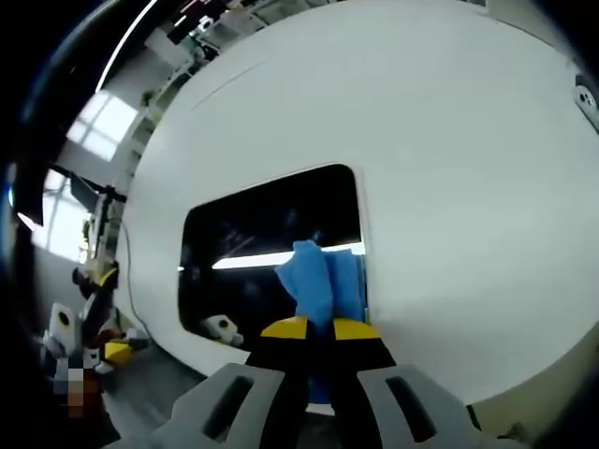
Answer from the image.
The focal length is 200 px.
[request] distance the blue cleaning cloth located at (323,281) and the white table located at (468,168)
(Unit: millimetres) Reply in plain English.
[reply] Approximately 143 mm.
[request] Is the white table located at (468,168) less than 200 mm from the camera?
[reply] Yep.
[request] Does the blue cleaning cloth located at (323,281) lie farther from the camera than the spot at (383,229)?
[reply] Nope.
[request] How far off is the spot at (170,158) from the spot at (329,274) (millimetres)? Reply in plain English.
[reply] Looks like 464 mm.
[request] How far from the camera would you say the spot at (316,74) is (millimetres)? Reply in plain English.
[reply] 222 mm, roughly.
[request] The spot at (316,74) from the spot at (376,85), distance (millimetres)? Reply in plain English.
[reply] ~102 mm
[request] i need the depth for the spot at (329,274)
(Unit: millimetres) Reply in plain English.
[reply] It's roughly 116 mm from the lens.
